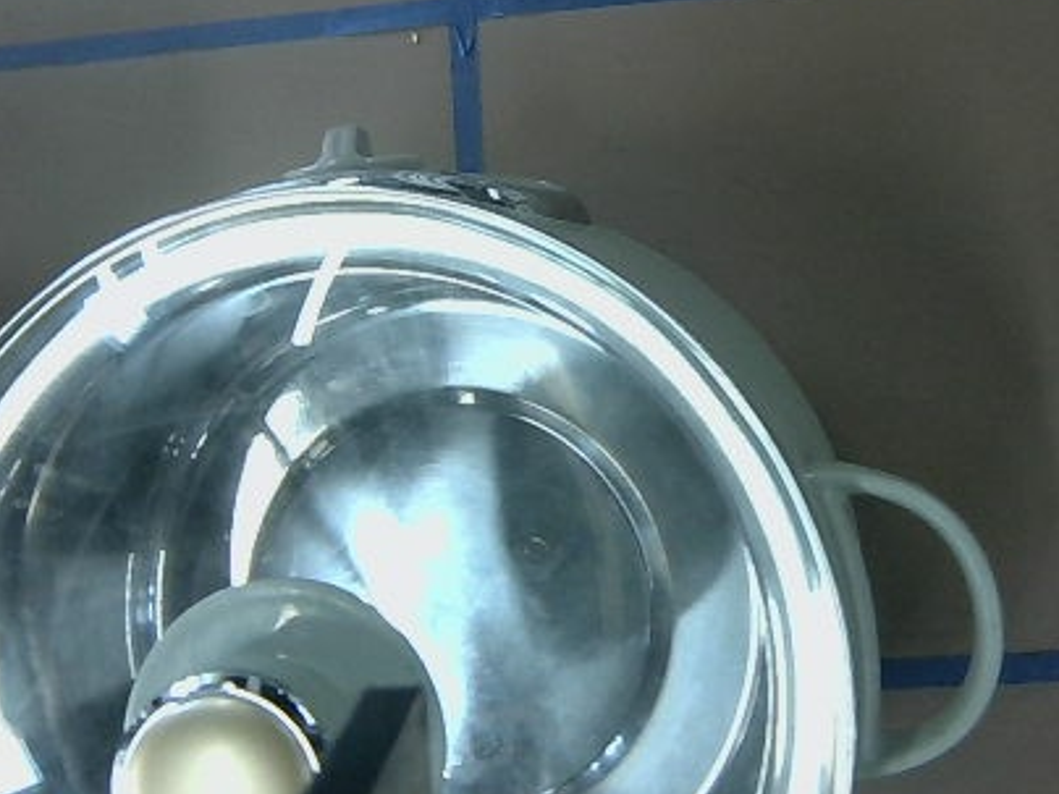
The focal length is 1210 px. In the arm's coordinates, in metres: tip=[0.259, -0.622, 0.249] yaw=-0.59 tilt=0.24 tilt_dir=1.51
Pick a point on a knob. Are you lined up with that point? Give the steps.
Knob: pixel (216, 774)
Going straight down, the gripper lands at: (818, 575)
Error right in the image ≈ -0.108 m
Error up in the image ≈ -0.028 m
Image right, in the arm's axes = (cos(yaw), sin(yaw)) = (cos(-0.59), sin(-0.59)) = (0.831, -0.556)
Image up, in the arm's axes = (-sin(yaw), cos(yaw)) = (0.556, 0.831)
Move = error right × image right + error up × image up = -0.108 × (0.831, -0.556) + (-0.028) × (0.556, 0.831) = (-0.105, 0.037) m
Target = tip + move = (0.259, -0.622) + (-0.105, 0.037) = (0.154, -0.585) m
Distance to move = √((-0.105)² + 0.037²) = 0.111 m
Lined up (within 0.02 m)? 0.111 ≥ 0.02, so no
